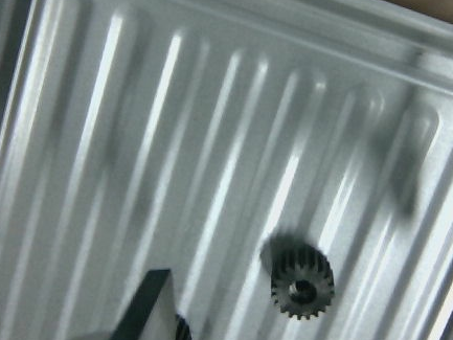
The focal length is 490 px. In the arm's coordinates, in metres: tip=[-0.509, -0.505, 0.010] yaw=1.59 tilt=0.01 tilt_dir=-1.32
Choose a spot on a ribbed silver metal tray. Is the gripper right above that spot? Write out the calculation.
Ribbed silver metal tray: at (174, 100)
Where the gripper would land: (315, 277)
Gap right in the image ≈ -0.047 m
Gap up in the image ≈ 0.059 m
Image right, in the arm's axes = (cos(yaw), sin(yaw)) = (cos(1.59), sin(1.59)) = (-0.019, 1.000)
Image up, in the arm's axes = (-sin(yaw), cos(yaw)) = (-1.000, -0.019)
Move = gap right × image right + gap up × image up = -0.047 × (-0.019, 1.000) + 0.059 × (-1.000, -0.019) = (-0.058, -0.048) m
New position = tip + move = (-0.509, -0.505) + (-0.058, -0.048) = (-0.567, -0.553) m
Distance to move = √((-0.058)² + (-0.048)²) = 0.075 m
Lined up (within 0.02 m)? 0.075 ≥ 0.02, so no
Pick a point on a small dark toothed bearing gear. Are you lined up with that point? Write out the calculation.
Small dark toothed bearing gear: at (301, 280)
Where the gripper would land: (315, 277)
Gap right in the image ≈ -0.005 m
Gap up in the image ≈ -0.002 m
Image right, in the arm's axes = (cos(yaw), sin(yaw)) = (cos(1.59), sin(1.59)) = (-0.019, 1.000)
Image up, in the arm's axes = (-sin(yaw), cos(yaw)) = (-1.000, -0.019)
Move = gap right × image right + gap up × image up = -0.005 × (-0.019, 1.000) + (-0.002) × (-1.000, -0.019) = (0.002, -0.005) m
New position = tip + move = (-0.509, -0.505) + (0.002, -0.005) = (-0.507, -0.510) m
Distance to move = √(0.002² + (-0.005)²) = 0.005 m
Lined up (within 0.02 m)? 0.005 < 0.02, so yes
